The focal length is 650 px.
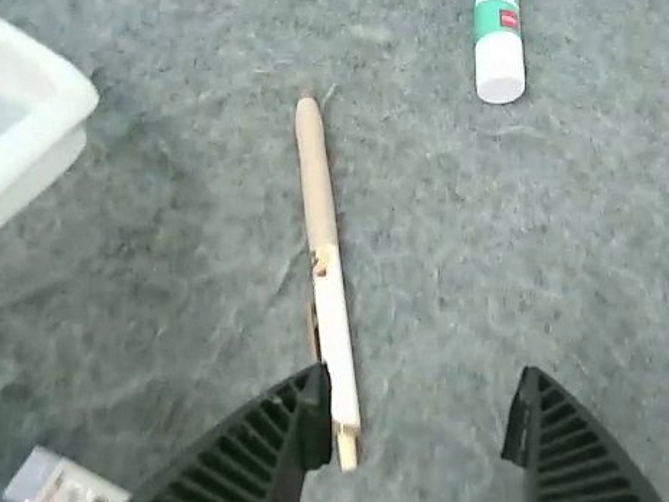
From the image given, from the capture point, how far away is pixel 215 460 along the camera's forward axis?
4.09 inches

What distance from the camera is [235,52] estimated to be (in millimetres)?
279

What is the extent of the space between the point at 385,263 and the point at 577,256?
0.08 meters

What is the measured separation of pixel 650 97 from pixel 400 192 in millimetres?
130

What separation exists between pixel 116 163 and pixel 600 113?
20.4 cm

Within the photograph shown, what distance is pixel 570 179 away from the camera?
0.884 ft

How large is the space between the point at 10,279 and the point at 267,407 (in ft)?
0.50

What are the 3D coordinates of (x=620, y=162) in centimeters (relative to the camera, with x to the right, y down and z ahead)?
(12.4, -3.9, 27.5)

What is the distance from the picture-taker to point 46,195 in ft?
0.82

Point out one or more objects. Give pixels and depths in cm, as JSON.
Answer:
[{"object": "beige pen", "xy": [322, 260], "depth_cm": 24.1}]

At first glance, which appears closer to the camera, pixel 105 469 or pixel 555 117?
pixel 105 469

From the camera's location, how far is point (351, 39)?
0.938 ft

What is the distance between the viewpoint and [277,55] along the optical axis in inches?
11.02

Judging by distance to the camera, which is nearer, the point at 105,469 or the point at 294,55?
the point at 105,469

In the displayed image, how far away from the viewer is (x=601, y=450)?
0.10 metres

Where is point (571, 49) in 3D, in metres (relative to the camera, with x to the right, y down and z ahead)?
(0.109, -0.092, 0.295)

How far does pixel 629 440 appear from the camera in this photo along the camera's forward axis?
23.0cm
